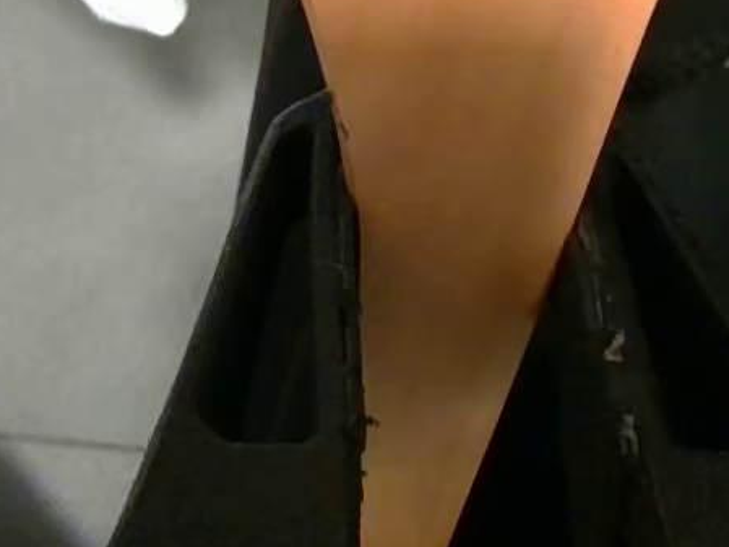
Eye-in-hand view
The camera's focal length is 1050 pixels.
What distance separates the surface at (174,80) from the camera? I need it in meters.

about 0.610 m

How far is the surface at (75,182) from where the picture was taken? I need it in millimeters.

about 615 mm

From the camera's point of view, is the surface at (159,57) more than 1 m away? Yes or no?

no

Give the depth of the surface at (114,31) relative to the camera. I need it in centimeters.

about 61.1 cm

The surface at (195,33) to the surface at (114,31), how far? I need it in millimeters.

about 49 mm

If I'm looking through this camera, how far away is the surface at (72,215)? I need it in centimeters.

about 61.6 cm

